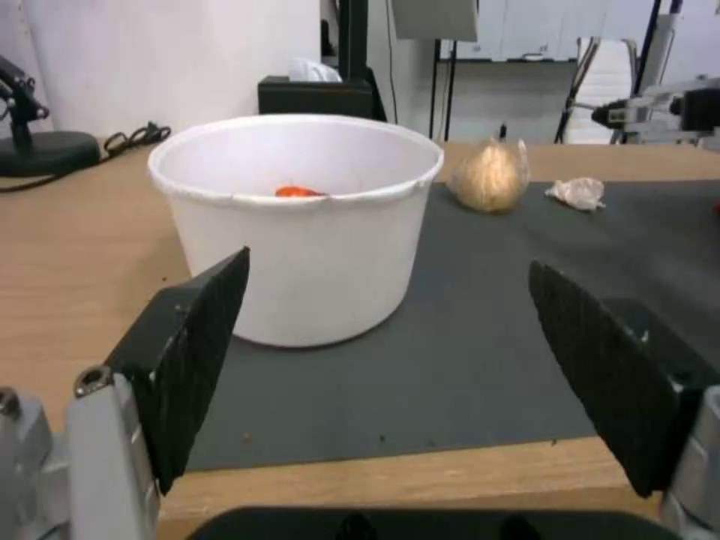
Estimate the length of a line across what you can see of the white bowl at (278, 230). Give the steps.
Real size ≈ 16.9 cm
Edge pixels: (178, 230), (419, 230)
Size in pixels = 419 - 178 = 241 px
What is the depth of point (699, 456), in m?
0.069
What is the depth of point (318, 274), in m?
0.232
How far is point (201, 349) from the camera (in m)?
0.095
